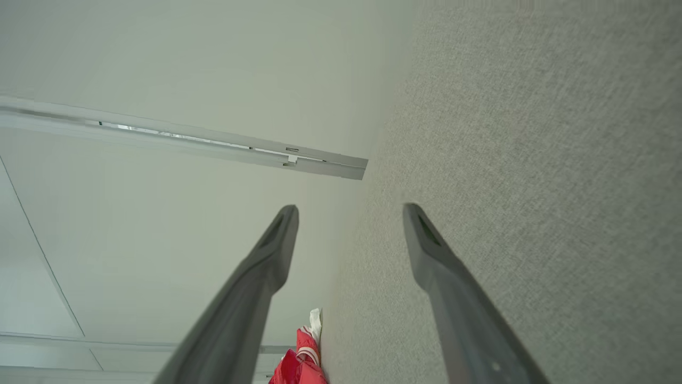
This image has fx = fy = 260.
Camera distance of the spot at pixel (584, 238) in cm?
11.6
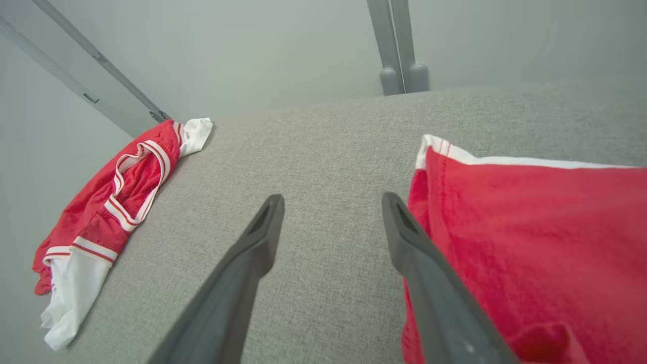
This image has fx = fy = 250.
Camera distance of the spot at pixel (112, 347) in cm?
24.2
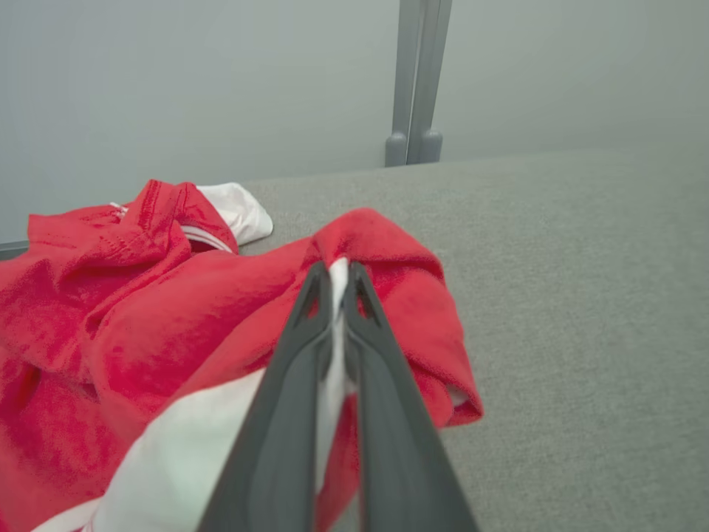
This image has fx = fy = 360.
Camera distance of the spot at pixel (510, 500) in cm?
19.1
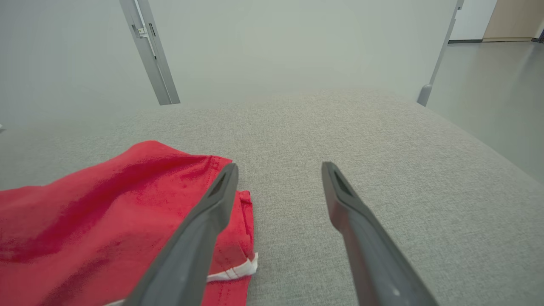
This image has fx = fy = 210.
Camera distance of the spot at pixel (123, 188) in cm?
20.6
